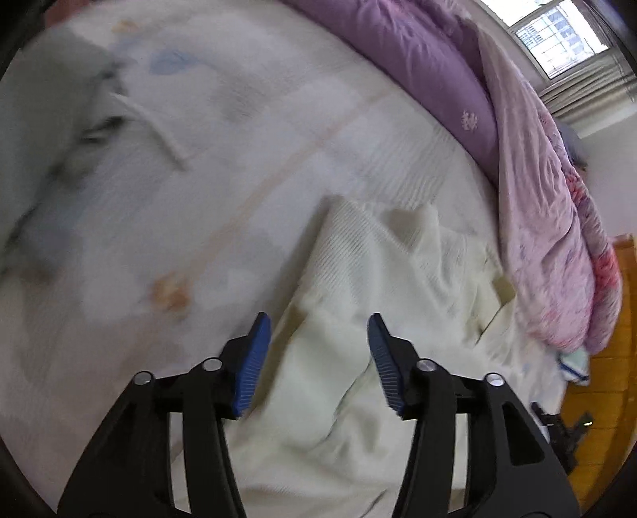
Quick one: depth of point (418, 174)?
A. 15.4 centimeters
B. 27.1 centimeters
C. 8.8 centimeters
B
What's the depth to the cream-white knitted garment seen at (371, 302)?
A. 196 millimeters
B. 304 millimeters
A
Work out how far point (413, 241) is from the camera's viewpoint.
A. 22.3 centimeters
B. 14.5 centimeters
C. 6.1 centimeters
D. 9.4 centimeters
A
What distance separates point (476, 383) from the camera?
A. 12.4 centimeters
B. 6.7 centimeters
B
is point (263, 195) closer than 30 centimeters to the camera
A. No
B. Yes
B
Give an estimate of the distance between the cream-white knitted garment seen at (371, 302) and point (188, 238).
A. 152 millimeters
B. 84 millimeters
A
